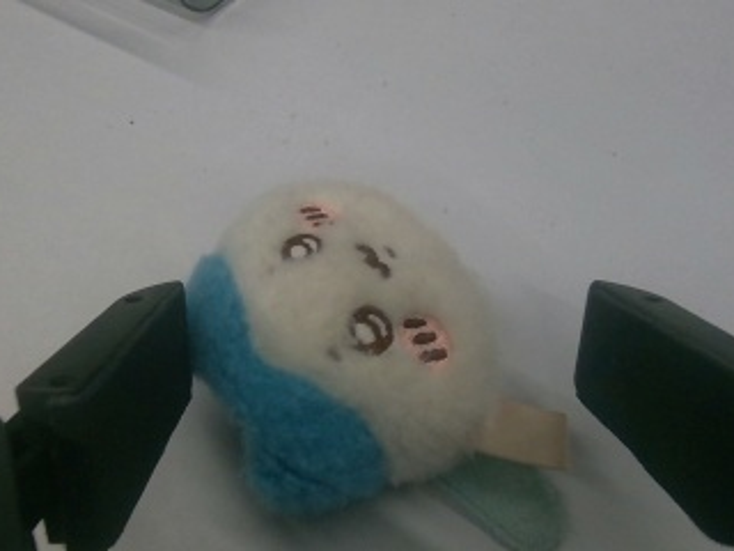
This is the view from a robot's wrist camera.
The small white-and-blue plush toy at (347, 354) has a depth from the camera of three inches.
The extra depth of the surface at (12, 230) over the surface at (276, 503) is two inches.
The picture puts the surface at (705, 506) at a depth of three inches.
